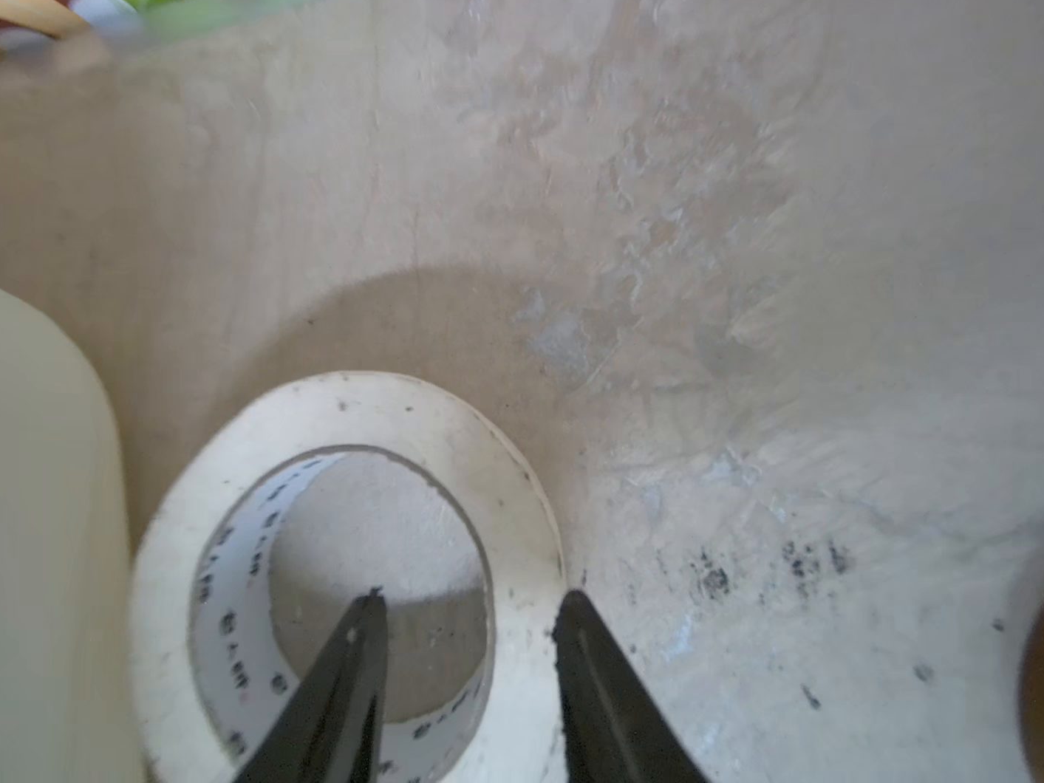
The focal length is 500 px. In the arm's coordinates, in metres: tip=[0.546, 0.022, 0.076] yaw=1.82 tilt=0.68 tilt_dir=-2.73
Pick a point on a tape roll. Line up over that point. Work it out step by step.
Tape roll: pixel (214, 679)
Where the gripper would land: (482, 587)
Offset right in the image ≈ -0.074 m
Offset up in the image ≈ -0.027 m
Image right, in the arm's axes = (cos(yaw), sin(yaw)) = (cos(1.82), sin(1.82)) = (-0.247, 0.969)
Image up, in the arm's axes = (-sin(yaw), cos(yaw)) = (-0.969, -0.247)
Move = offset right × image right + offset up × image up = -0.074 × (-0.247, 0.969) + (-0.027) × (-0.969, -0.247) = (0.044, -0.065) m
New position = tip + move = (0.546, 0.022) + (0.044, -0.065) = (0.590, -0.043) m
Distance to move = √(0.044² + (-0.065)²) = 0.078 m
Lined up already (within 0.02 m)? 0.078 ≥ 0.02, so no
